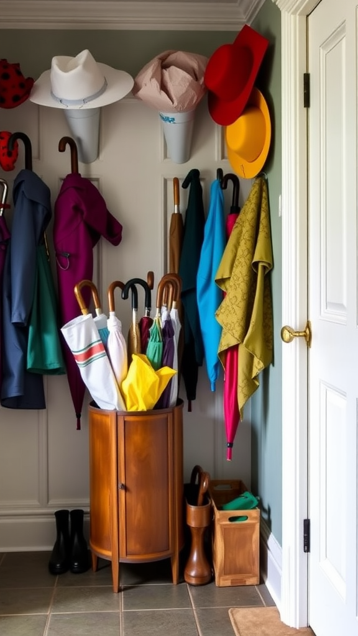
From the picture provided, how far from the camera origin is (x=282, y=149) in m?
2.23

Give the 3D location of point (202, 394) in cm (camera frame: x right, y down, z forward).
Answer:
(11, 35, 296)

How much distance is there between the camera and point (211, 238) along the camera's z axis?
9.02 feet

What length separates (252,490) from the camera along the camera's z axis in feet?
9.53

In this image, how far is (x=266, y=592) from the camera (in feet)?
8.16

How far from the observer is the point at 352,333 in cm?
178

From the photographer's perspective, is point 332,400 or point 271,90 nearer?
point 332,400

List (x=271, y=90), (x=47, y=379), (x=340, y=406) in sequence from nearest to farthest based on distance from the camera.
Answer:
(x=340, y=406), (x=271, y=90), (x=47, y=379)

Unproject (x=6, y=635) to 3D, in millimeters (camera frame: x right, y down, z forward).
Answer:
(-588, 1085, 2188)

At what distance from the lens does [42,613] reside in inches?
91.8

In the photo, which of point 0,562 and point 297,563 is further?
point 0,562

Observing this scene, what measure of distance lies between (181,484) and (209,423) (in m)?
0.44

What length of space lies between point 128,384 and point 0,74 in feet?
4.49

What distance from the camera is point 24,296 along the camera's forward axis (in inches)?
104

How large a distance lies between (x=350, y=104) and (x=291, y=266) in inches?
22.6

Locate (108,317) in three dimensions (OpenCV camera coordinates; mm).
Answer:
(-332, -4, 3018)

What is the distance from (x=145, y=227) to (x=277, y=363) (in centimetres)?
93

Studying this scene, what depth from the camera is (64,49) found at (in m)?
2.85

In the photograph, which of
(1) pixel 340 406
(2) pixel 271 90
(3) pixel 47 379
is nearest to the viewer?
(1) pixel 340 406

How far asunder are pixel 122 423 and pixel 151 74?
1.41m

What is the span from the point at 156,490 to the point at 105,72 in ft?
5.72

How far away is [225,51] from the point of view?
8.00 feet
